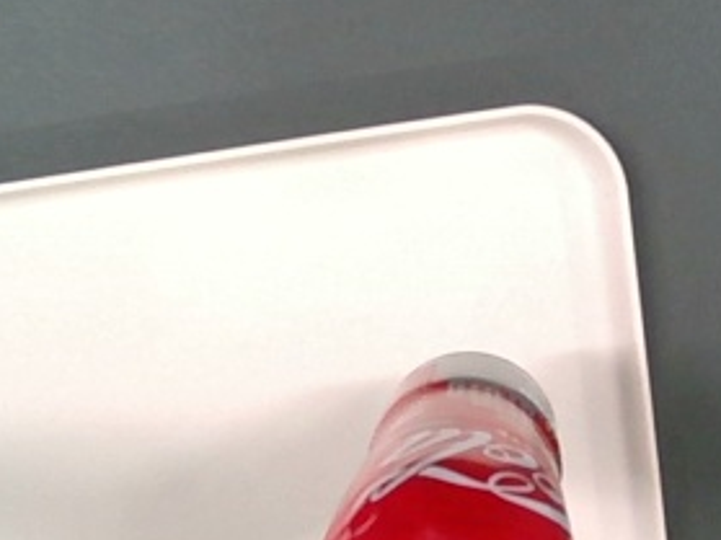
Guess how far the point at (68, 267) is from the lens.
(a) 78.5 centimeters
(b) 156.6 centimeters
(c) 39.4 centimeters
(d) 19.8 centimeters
c
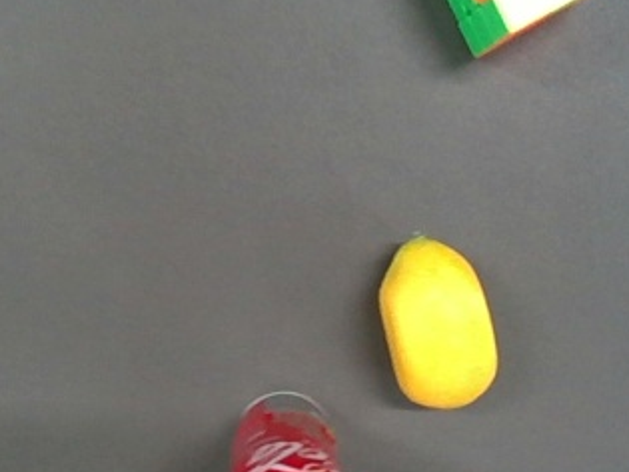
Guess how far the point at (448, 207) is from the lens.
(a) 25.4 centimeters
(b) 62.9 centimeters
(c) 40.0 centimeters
c
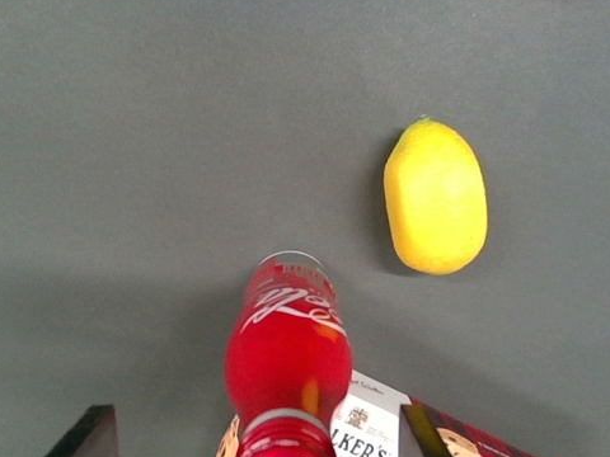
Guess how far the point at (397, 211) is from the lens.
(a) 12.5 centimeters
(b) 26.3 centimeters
b
